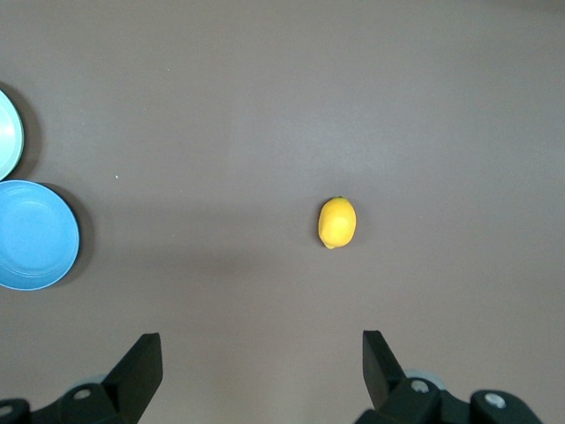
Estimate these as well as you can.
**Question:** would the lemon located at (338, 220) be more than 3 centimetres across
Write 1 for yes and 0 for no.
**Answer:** 1

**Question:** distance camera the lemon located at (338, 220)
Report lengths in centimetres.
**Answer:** 57.4

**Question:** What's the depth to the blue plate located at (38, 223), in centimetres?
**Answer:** 61.2

